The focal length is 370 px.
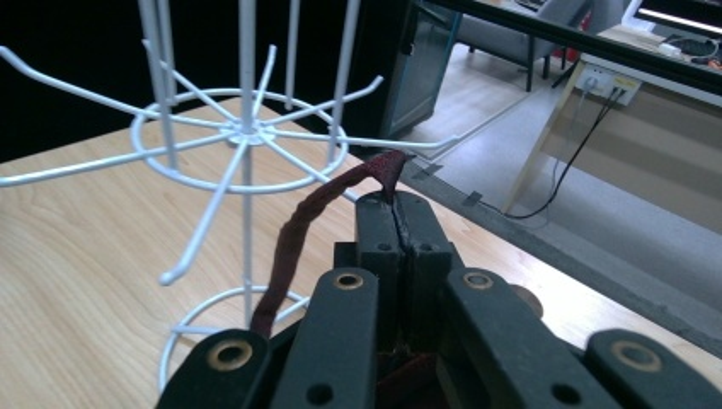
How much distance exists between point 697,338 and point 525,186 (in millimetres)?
796

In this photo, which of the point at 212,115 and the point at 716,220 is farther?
the point at 716,220

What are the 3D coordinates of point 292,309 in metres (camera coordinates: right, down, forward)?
(-0.060, 0.093, 0.331)

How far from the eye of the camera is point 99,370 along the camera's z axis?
10.82 inches

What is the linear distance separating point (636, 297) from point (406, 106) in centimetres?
124.4

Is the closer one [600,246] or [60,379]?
[60,379]

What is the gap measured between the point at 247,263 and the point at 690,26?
5.979 ft

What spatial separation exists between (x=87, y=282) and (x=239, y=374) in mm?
364

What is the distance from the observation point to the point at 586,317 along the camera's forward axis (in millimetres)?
380

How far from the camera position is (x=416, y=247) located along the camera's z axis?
0.083 meters

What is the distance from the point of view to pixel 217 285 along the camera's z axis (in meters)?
0.349

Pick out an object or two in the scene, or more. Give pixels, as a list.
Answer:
- strap (293, 237)

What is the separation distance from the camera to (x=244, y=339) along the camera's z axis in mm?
61

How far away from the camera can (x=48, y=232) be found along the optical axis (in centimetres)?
37.1

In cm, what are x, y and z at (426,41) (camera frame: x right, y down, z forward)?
(29.8, -72.5, 163.1)

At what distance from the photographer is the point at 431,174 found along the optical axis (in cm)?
181.4

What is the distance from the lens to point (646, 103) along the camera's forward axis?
1.149 metres

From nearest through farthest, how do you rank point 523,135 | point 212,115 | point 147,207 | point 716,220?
point 147,207 < point 212,115 < point 716,220 < point 523,135
